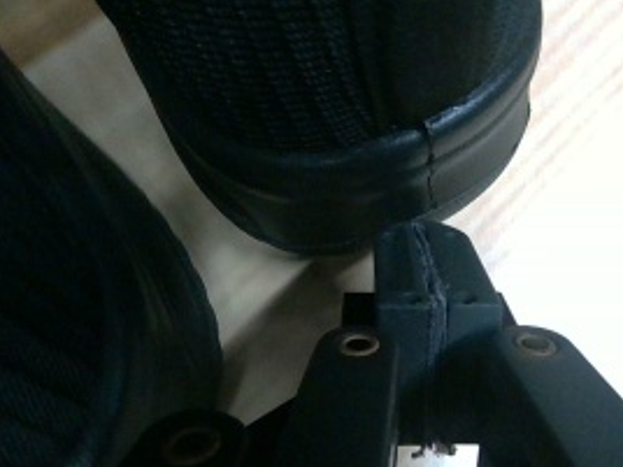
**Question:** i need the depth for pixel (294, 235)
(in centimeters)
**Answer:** 11.5 centimeters

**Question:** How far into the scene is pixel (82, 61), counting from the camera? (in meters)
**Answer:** 0.149 meters

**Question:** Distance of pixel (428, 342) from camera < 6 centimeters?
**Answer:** no

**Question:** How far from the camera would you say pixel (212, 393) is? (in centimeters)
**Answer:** 11.1 centimeters

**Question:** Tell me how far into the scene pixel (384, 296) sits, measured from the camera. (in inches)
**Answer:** 3.1 inches

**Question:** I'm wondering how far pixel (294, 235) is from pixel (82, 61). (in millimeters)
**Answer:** 84 millimeters

